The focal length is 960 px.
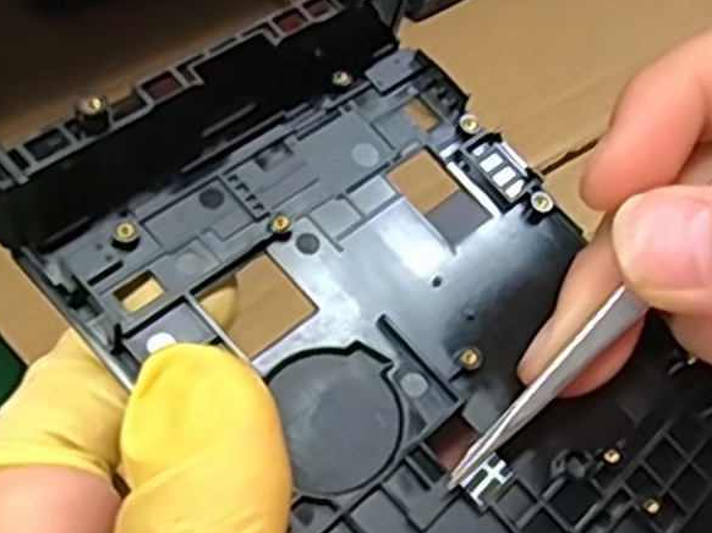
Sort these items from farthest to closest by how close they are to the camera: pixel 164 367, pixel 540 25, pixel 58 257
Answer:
pixel 540 25
pixel 58 257
pixel 164 367

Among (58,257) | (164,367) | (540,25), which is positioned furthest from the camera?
(540,25)

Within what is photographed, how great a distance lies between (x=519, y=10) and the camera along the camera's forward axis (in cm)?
48.1

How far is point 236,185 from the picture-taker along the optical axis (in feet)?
0.526

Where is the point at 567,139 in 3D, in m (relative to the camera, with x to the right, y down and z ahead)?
(0.088, -0.053, 0.393)

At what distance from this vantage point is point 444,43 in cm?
46.7

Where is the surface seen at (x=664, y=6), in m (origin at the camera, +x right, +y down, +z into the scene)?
(0.160, -0.137, 0.477)

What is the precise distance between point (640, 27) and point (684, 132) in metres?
0.352

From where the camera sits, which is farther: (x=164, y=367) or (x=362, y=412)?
(x=362, y=412)

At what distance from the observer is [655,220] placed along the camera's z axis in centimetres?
13.2

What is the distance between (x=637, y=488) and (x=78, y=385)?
0.085 m

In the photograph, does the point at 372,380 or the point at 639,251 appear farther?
the point at 372,380

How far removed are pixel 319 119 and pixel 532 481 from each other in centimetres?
7.1

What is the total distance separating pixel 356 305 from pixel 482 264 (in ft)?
0.076

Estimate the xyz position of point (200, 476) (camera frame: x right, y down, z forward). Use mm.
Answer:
(-17, 23, 115)

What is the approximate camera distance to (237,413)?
12.1 cm

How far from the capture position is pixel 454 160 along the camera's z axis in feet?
0.563

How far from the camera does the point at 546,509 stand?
14.6 centimetres

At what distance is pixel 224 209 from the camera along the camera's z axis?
0.522 ft

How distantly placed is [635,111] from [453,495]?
2.50 inches

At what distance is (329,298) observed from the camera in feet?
0.514

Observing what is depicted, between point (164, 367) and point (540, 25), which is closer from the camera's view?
point (164, 367)

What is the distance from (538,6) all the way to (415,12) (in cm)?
6.4
